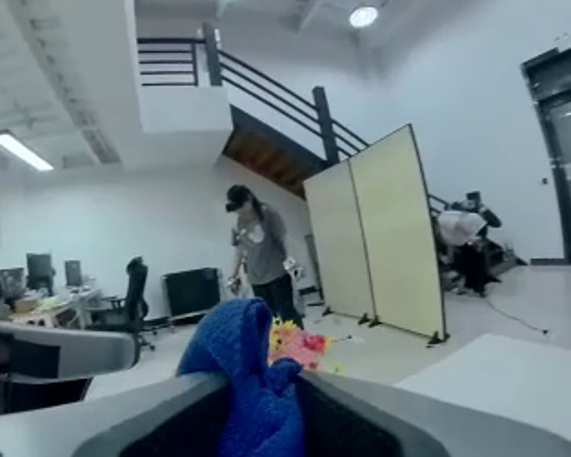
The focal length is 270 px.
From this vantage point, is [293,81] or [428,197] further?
[293,81]

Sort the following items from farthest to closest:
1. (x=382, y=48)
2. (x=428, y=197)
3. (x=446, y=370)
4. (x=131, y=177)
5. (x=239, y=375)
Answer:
(x=382, y=48)
(x=131, y=177)
(x=428, y=197)
(x=446, y=370)
(x=239, y=375)

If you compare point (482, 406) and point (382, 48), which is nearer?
point (482, 406)

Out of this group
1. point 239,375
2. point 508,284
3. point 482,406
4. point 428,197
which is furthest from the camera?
point 508,284

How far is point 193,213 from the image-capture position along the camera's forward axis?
4.294 metres

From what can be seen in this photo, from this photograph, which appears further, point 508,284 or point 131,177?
point 131,177

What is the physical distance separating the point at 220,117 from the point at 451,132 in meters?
4.236

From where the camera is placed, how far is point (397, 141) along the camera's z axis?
2.255 m

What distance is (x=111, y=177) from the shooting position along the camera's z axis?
12.726 ft

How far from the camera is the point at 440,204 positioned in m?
4.490

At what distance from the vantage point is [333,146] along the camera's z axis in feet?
12.904

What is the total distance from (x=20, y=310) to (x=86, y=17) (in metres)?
2.557

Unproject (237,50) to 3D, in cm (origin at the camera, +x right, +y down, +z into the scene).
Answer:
(-87.1, -339.7, 466.9)

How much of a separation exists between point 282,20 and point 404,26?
2612 millimetres

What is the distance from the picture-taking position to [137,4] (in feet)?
13.241

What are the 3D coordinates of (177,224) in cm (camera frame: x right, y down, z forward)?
(-172.2, -6.7, 416.8)

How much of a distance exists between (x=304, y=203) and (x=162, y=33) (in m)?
4.201

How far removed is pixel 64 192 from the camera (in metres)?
3.570

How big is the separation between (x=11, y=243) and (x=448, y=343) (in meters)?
5.811

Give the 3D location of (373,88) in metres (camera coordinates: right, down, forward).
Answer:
(2.019, -3.175, 5.777)

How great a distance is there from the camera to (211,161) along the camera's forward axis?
425.8 centimetres

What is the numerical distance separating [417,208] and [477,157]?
3397mm

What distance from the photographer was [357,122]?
5372 mm
